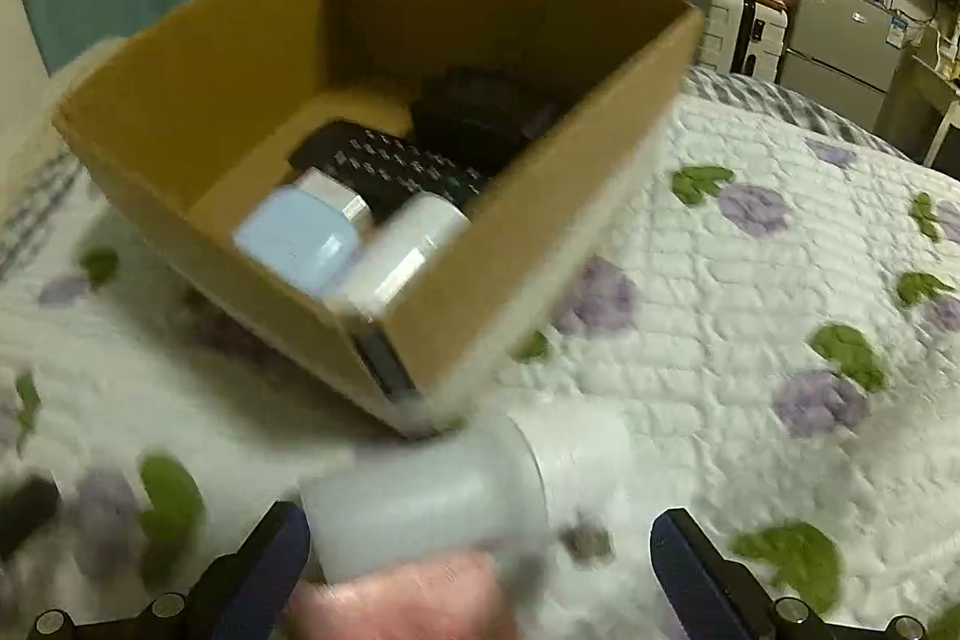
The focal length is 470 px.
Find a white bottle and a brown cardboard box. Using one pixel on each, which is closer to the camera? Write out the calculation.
White bottle: pixel (522, 474), depth ~ 12.6 cm
Brown cardboard box: pixel (187, 126), depth ~ 19.2 cm
Compare the depths: 12.6 < 19.2
Answer: white bottle
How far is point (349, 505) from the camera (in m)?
0.118
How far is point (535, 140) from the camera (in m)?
0.183
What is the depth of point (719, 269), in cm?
19.8
